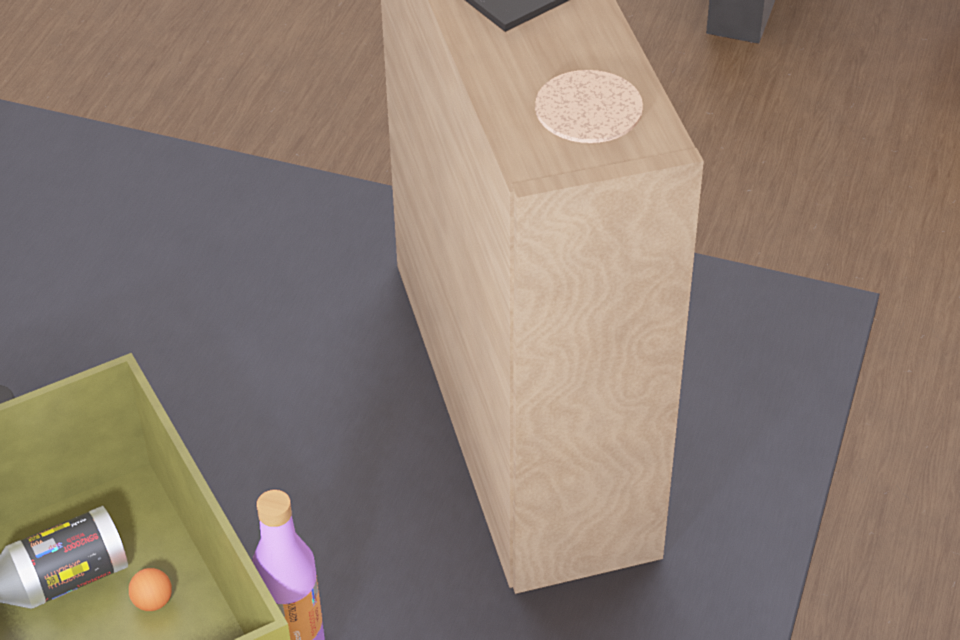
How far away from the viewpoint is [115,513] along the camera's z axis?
1949mm

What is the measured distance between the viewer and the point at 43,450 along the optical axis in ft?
6.224

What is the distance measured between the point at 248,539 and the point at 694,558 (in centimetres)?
46.6

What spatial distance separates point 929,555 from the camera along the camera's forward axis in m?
2.912

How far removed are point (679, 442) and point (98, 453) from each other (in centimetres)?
62.6

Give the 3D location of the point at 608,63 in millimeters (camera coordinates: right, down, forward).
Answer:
(112, -223, 1594)

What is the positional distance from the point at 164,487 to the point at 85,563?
14.8 centimetres

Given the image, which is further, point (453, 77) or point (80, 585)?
point (80, 585)

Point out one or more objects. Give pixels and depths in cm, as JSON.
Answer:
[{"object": "bottle", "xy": [288, 568], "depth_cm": 170.6}, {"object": "coaster", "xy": [589, 106], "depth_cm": 154.8}]

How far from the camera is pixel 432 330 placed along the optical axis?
2037 mm

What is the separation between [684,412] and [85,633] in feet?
2.255

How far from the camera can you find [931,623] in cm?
282.4

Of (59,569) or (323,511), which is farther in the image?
(323,511)

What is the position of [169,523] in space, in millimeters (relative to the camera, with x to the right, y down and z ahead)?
(-328, 215, 1939)

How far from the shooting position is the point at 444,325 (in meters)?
1.948

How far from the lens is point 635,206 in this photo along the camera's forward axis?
1.521 metres

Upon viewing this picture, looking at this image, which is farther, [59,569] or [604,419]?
[59,569]

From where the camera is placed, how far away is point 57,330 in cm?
213.7
